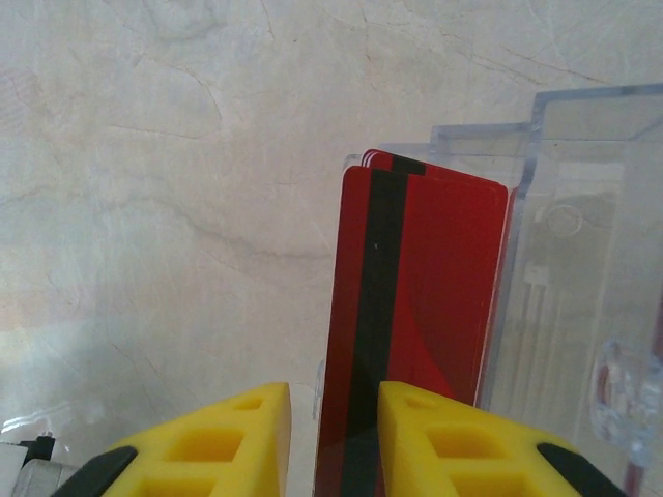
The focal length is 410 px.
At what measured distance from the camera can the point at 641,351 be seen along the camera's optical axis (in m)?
0.137

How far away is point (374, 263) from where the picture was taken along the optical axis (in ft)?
0.310

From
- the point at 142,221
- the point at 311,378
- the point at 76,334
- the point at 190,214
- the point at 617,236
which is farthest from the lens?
the point at 76,334

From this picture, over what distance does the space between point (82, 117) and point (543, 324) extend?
1.155 ft

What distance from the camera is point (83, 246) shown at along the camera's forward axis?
32.5cm

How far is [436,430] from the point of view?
2.73 inches

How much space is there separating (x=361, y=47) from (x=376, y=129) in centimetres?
4.1

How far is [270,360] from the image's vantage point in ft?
0.732

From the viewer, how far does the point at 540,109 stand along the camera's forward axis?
152 millimetres

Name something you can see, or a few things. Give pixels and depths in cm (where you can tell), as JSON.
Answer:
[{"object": "credit cards", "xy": [435, 311], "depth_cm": 10.7}, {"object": "clear case", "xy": [580, 259]}]

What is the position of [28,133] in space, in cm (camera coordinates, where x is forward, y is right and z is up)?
(37.3, -27.6, 10.8)

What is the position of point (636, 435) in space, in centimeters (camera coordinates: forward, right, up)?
(13.8, 10.6, -6.3)

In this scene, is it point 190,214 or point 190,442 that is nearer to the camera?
point 190,442

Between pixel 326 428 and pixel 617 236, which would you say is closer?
pixel 326 428

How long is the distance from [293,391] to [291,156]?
124mm

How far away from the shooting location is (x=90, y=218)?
318mm

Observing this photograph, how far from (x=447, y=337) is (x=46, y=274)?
0.375 m

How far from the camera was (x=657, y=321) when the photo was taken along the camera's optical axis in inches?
5.29
